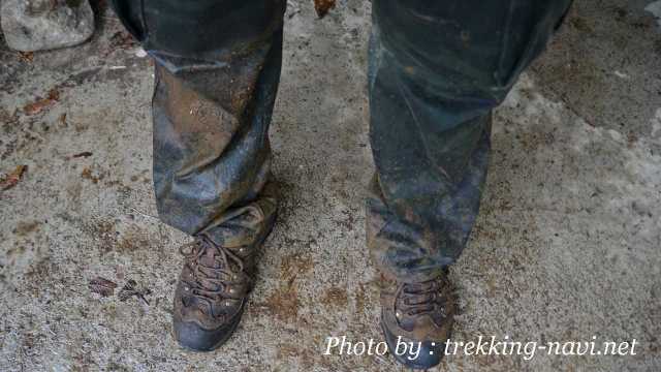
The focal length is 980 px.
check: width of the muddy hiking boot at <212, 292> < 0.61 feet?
yep
